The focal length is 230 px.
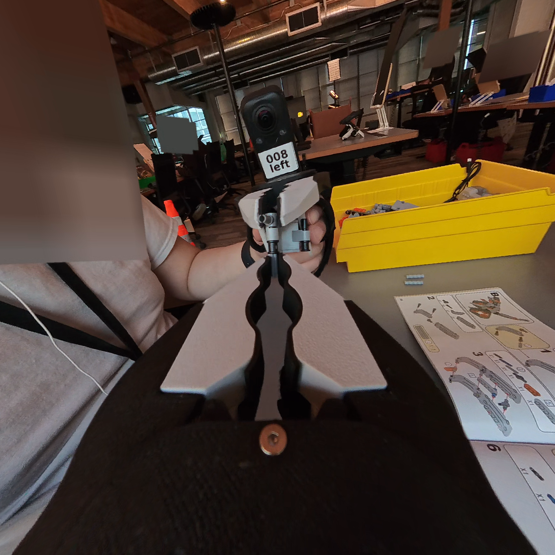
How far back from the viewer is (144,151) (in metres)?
2.72

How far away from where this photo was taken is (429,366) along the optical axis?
0.765ft

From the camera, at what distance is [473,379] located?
0.20 metres

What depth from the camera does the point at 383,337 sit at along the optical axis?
8.0 centimetres

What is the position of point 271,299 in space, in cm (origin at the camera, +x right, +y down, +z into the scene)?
(-1.0, 3.6, 38.2)

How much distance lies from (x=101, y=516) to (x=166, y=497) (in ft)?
0.04

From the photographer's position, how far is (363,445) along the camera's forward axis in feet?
0.16

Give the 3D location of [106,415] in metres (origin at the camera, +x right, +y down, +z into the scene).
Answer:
(-0.043, 0.035, 0.058)

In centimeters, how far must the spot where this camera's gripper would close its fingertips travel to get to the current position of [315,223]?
7.7

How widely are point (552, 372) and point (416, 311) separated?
0.395 ft

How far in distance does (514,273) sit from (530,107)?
100.80 inches

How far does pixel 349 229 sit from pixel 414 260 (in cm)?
12.1

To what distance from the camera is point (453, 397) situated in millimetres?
190

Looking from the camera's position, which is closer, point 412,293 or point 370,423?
point 370,423

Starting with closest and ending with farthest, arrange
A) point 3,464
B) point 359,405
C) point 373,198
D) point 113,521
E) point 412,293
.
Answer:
point 113,521, point 359,405, point 3,464, point 412,293, point 373,198

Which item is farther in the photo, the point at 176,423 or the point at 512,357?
the point at 512,357

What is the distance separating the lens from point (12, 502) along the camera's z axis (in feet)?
0.66

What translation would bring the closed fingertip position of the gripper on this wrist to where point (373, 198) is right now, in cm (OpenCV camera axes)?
(21.2, -16.0, 35.4)

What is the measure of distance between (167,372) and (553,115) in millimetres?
3074

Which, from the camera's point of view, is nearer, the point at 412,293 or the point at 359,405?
the point at 359,405

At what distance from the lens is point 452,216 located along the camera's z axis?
1.052 feet

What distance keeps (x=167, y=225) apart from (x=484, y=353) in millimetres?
453

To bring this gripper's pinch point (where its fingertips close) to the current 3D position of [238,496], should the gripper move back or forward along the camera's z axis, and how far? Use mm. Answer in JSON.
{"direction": "back", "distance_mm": 111}

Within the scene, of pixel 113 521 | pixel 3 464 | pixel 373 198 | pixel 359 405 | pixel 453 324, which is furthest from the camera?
pixel 373 198

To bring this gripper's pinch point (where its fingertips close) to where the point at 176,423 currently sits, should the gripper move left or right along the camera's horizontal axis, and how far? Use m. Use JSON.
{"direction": "left", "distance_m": 0.023}

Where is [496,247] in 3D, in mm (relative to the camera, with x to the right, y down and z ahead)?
(321, -44, 341)

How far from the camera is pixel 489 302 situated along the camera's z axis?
0.28 meters
